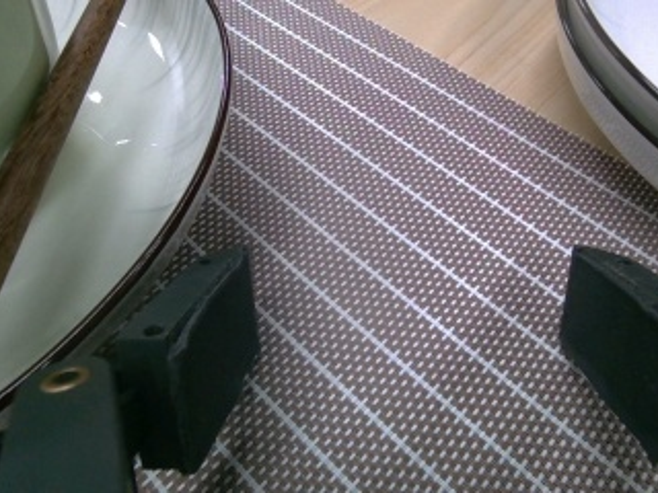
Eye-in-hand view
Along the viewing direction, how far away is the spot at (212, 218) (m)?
Close to 0.124 m.
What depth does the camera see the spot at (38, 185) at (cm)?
Around 8.5 cm.
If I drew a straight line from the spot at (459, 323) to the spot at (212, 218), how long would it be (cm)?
Estimated: 7.1 cm.
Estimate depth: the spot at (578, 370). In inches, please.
About 3.8 in.
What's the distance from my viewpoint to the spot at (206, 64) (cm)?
The camera is 12.0 cm from the spot at (206, 64).
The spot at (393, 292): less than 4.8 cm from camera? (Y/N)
N
